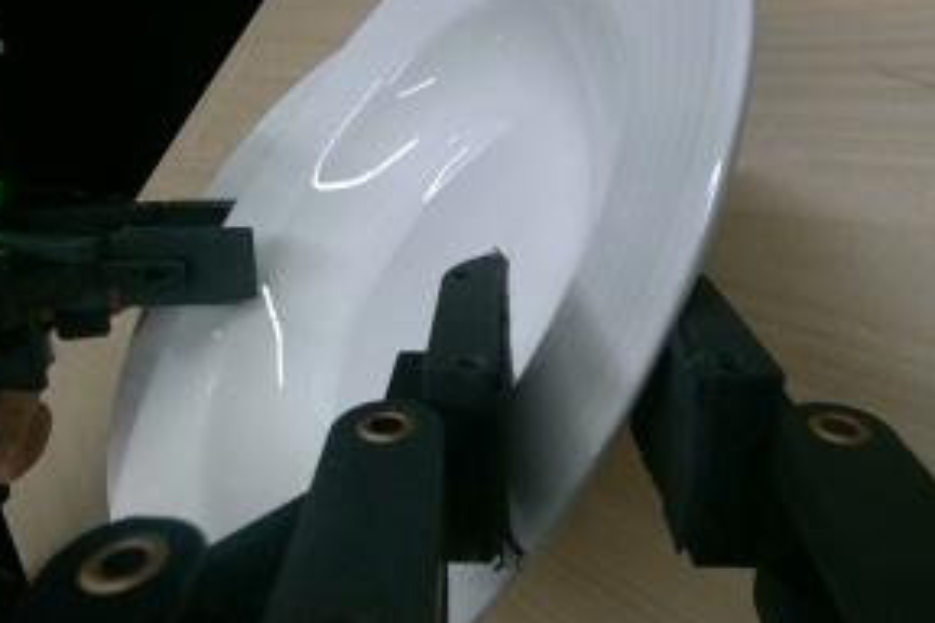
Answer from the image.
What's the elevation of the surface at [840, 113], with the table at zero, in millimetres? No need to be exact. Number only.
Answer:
0
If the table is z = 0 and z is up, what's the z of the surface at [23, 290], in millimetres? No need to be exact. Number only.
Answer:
104
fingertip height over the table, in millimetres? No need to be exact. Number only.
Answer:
76
